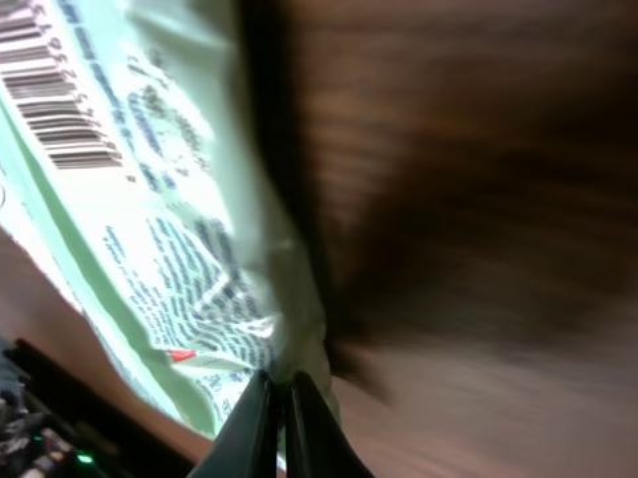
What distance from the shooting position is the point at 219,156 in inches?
2.52

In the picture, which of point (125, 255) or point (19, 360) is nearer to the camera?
point (125, 255)

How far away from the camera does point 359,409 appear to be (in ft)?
0.388

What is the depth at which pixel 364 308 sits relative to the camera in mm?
91

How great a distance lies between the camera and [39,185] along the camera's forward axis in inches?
3.05

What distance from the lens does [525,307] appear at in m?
0.071

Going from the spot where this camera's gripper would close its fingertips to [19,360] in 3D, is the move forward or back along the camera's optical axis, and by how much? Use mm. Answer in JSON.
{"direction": "forward", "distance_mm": 259}

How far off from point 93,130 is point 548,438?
10.0 centimetres

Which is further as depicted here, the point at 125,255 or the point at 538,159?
the point at 125,255

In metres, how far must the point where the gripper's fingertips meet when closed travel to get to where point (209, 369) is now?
0.017

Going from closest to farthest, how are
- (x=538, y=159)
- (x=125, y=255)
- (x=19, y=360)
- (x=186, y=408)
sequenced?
1. (x=538, y=159)
2. (x=125, y=255)
3. (x=186, y=408)
4. (x=19, y=360)

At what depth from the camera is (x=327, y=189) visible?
76mm

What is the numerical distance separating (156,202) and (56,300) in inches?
7.78

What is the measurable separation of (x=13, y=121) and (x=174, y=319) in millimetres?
47

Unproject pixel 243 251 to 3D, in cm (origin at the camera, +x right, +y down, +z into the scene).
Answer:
(-1.3, 0.2, 7.3)

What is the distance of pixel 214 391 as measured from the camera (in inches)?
3.95

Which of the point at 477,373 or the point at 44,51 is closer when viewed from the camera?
the point at 44,51

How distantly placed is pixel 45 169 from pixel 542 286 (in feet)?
0.280

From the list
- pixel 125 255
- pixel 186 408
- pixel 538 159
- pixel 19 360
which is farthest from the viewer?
pixel 19 360

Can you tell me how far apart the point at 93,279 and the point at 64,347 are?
0.241 meters

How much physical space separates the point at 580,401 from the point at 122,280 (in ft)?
0.286

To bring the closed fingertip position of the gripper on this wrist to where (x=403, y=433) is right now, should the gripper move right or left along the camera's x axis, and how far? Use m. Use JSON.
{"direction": "right", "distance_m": 0.030}

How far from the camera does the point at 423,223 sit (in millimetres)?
70

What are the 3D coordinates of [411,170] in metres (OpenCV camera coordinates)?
(0.014, -0.010, 0.065)

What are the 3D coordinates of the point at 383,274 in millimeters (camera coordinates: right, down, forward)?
(12, 7, 82)

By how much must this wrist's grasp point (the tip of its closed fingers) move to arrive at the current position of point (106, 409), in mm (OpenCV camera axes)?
(-153, 96, 221)

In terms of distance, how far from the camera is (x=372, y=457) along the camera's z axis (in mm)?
132
